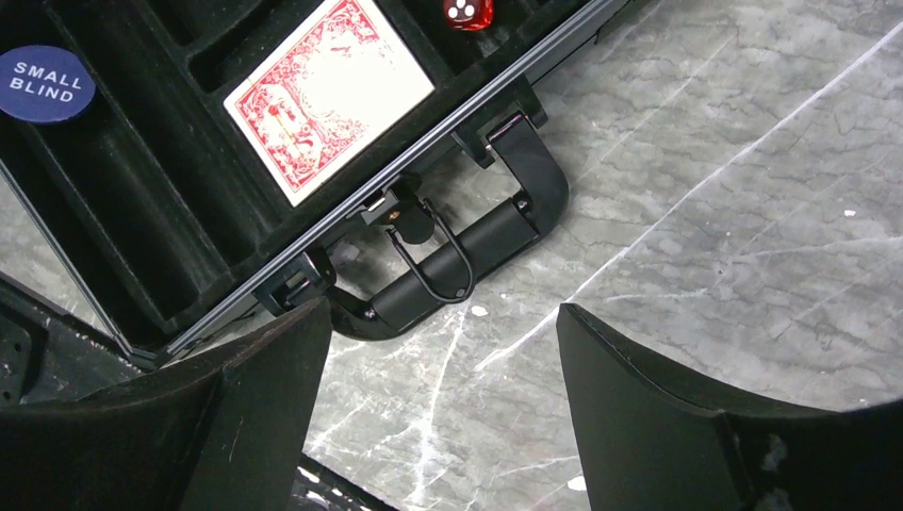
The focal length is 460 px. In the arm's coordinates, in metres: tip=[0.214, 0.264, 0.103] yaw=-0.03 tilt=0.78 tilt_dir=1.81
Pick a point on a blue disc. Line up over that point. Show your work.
Blue disc: at (48, 87)
Where the gripper would land: (488, 273)
Offset right in the picture ≈ -0.242 m
Offset up in the picture ≈ 0.096 m
Picture right, in the arm's axes = (cos(yaw), sin(yaw)) = (cos(-0.03), sin(-0.03)) = (1.000, -0.030)
Picture up, in the arm's axes = (-sin(yaw), cos(yaw)) = (0.030, 1.000)
Move = offset right × picture right + offset up × picture up = -0.242 × (1.000, -0.030) + 0.096 × (0.030, 1.000) = (-0.239, 0.103) m
New position = tip + move = (0.214, 0.264) + (-0.239, 0.103) = (-0.025, 0.367) m
Distance to move = √((-0.239)² + 0.103²) = 0.260 m
Already lined up (within 0.02 m)? 0.260 ≥ 0.02, so no
